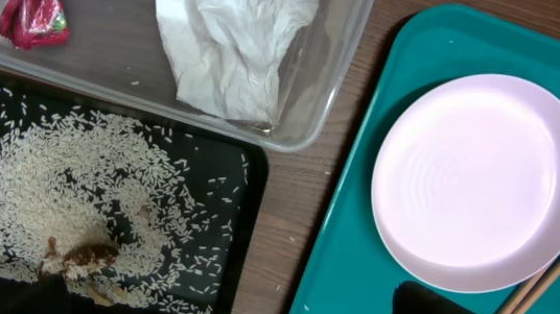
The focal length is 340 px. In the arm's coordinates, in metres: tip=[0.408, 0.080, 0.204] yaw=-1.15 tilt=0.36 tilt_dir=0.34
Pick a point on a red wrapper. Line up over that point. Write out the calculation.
Red wrapper: at (33, 22)
Spot straight below the gripper: (224, 190)
Gap right in the picture ≈ -0.149 m
Gap up in the picture ≈ 0.134 m
Picture right, in the arm's axes = (cos(yaw), sin(yaw)) = (cos(-1.15), sin(-1.15)) = (0.408, -0.913)
Picture up, in the arm's axes = (-sin(yaw), cos(yaw)) = (0.913, 0.408)
Move = gap right × picture right + gap up × picture up = -0.149 × (0.408, -0.913) + 0.134 × (0.913, 0.408) = (0.062, 0.191) m
Goal = tip + move = (0.408, 0.080) + (0.062, 0.191) = (0.470, 0.271) m
Length of the move = √(0.062² + 0.191²) = 0.201 m
Lined up already (within 0.02 m)? 0.201 ≥ 0.02, so no
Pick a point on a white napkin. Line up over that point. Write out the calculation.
White napkin: at (230, 25)
Spot straight below the gripper: (224, 190)
Gap right in the picture ≈ 0.002 m
Gap up in the picture ≈ 0.130 m
Picture right, in the arm's axes = (cos(yaw), sin(yaw)) = (cos(-1.15), sin(-1.15)) = (0.408, -0.913)
Picture up, in the arm's axes = (-sin(yaw), cos(yaw)) = (0.913, 0.408)
Move = gap right × picture right + gap up × picture up = 0.002 × (0.408, -0.913) + 0.130 × (0.913, 0.408) = (0.120, 0.051) m
Goal = tip + move = (0.408, 0.080) + (0.120, 0.051) = (0.528, 0.131) m
Length of the move = √(0.120² + 0.051²) = 0.130 m
Lined up already (within 0.02 m)? 0.130 ≥ 0.02, so no
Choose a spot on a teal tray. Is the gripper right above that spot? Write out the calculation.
Teal tray: at (456, 43)
Spot straight below the gripper: (224, 190)
Gap right in the picture ≈ 0.199 m
Gap up in the picture ≈ 0.130 m
Picture right, in the arm's axes = (cos(yaw), sin(yaw)) = (cos(-1.15), sin(-1.15)) = (0.408, -0.913)
Picture up, in the arm's axes = (-sin(yaw), cos(yaw)) = (0.913, 0.408)
Move = gap right × picture right + gap up × picture up = 0.199 × (0.408, -0.913) + 0.130 × (0.913, 0.408) = (0.200, -0.129) m
Goal = tip + move = (0.408, 0.080) + (0.200, -0.129) = (0.608, -0.049) m
Length of the move = √(0.200² + (-0.129)²) = 0.238 m
Lined up (within 0.02 m)? 0.238 ≥ 0.02, so no
